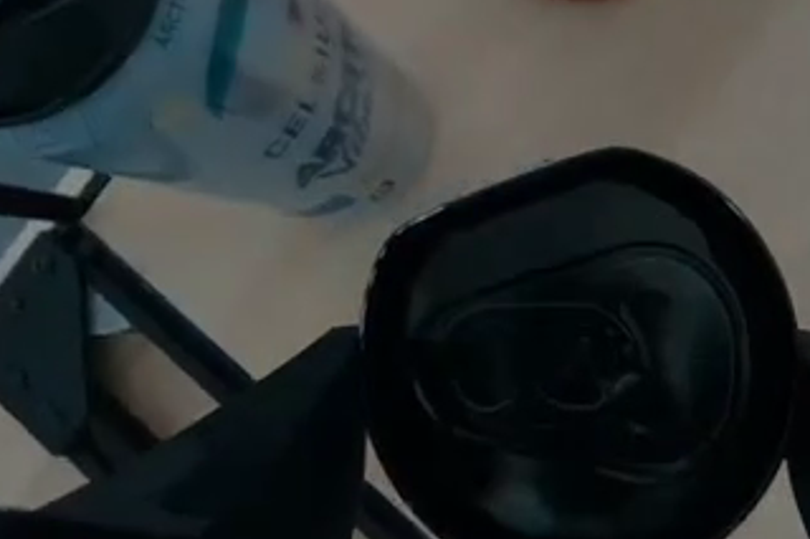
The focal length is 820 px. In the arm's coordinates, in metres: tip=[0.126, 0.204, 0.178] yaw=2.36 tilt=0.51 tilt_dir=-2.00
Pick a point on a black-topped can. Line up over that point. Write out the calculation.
Black-topped can: pixel (583, 368)
Going straight down, the gripper lands at: (595, 377)
Error right in the picture ~ -0.001 m
Error up in the picture ~ 0.001 m
Picture right, in the arm's axes = (cos(yaw), sin(yaw)) = (cos(2.36), sin(2.36)) = (-0.710, 0.704)
Picture up, in the arm's axes = (-sin(yaw), cos(yaw)) = (-0.704, -0.710)
Move = error right * picture right + error up * picture up = -0.001 * (-0.710, 0.704) + 0.001 * (-0.704, -0.710) = (0.000, -0.001) m
Target = tip + move = (0.126, 0.204) + (0.000, -0.001) = (0.126, 0.203) m
Length of the move = sqrt(0.000**2 + (-0.001)**2) = 0.001 m
Lined up to begin with (within 0.02 m)? 0.001 < 0.02, so yes
